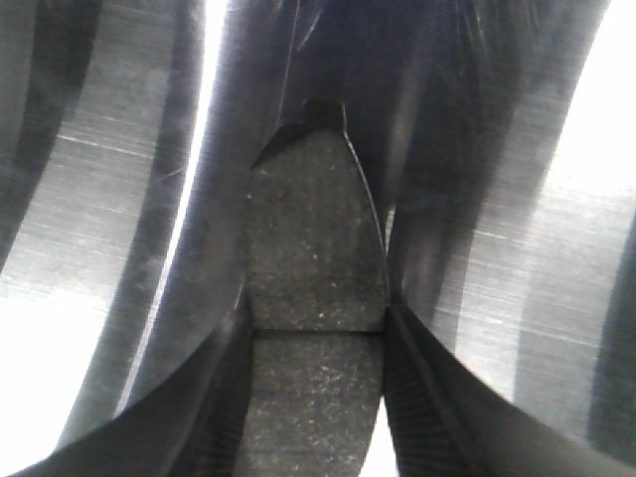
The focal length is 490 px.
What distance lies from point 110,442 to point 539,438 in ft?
0.19

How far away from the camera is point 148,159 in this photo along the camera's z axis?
129 mm

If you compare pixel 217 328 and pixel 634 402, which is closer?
pixel 217 328

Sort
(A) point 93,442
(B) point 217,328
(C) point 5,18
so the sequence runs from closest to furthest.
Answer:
(A) point 93,442 < (B) point 217,328 < (C) point 5,18

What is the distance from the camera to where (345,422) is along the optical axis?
11.5 cm

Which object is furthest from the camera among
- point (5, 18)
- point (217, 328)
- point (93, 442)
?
point (5, 18)

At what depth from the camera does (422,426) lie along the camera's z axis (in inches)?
3.32

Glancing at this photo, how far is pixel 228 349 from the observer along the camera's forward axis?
0.10 m

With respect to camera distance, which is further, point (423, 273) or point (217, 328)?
point (423, 273)

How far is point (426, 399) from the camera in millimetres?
82

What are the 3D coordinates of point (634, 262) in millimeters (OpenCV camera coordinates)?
(79, 10, 124)

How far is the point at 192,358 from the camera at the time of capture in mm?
92

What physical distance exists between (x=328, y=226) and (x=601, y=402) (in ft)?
0.29

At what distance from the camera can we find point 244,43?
123 millimetres

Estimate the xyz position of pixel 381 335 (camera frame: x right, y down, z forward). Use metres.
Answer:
(0.015, 0.026, 0.114)

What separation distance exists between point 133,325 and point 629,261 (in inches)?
5.12

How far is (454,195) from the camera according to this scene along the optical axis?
0.408ft

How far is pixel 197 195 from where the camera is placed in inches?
5.09

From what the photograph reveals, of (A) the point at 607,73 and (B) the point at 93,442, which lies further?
(A) the point at 607,73

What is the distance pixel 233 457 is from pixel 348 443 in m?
0.03

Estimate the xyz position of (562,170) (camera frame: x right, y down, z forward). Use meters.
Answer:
(0.060, -0.013, 0.121)

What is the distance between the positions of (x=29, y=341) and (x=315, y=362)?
0.08 meters
